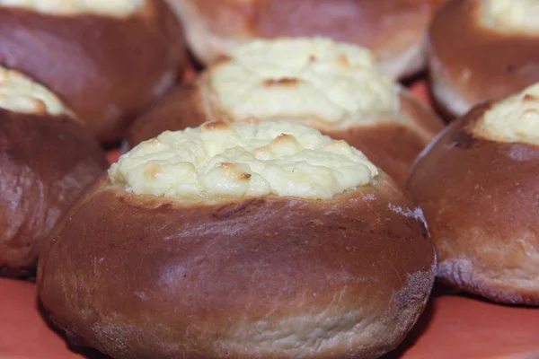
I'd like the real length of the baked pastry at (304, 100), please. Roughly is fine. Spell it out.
nine centimetres
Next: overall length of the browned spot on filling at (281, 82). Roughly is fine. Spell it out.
one centimetre
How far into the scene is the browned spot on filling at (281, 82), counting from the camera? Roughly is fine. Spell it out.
thirty-two centimetres
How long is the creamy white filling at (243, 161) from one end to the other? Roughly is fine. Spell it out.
seven centimetres
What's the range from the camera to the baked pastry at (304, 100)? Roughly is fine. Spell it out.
thirty-two centimetres
